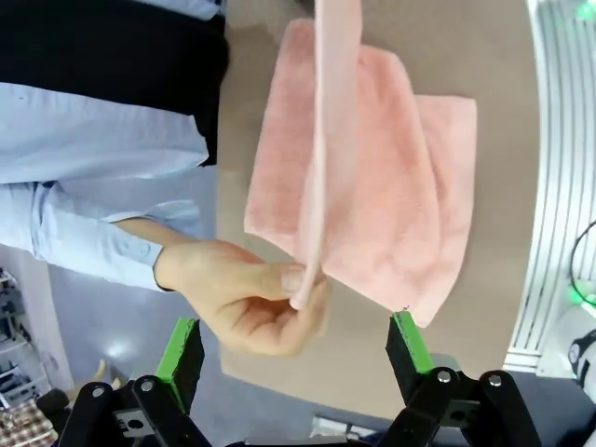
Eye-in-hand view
Input: Estimate how far from the lens pixel x=400, y=286 is. (Unit: centimetres)
Output: 55.6 centimeters
Input: Please report the distance between the lens and pixel x=358, y=185. (Unit: centimetres)
Output: 55.8 centimeters
Input: How far do you reckon pixel x=379, y=190 is from pixel x=33, y=371 (centimetres)?
Output: 494.7 centimeters
